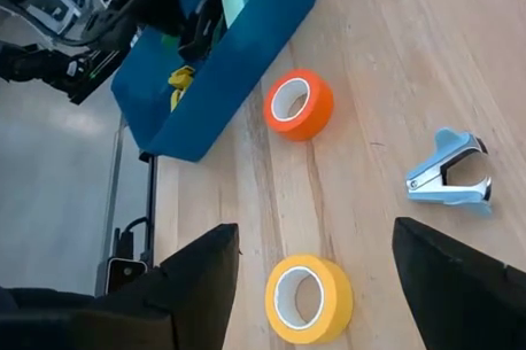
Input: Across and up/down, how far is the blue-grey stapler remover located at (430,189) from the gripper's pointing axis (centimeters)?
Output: Go 8.5 cm right and 3.9 cm down.
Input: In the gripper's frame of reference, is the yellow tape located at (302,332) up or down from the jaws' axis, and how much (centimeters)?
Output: The gripper should go 13.5 cm down.
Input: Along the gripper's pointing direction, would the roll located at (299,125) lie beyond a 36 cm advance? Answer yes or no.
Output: No.
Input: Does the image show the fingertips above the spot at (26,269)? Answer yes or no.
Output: Yes.
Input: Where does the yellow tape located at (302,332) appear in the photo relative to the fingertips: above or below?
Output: In the photo, the yellow tape located at (302,332) is below the fingertips.
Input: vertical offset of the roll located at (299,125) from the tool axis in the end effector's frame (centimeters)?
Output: Move 2.1 cm down.
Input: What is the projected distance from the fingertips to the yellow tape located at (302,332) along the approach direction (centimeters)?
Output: 10.1 cm or so.
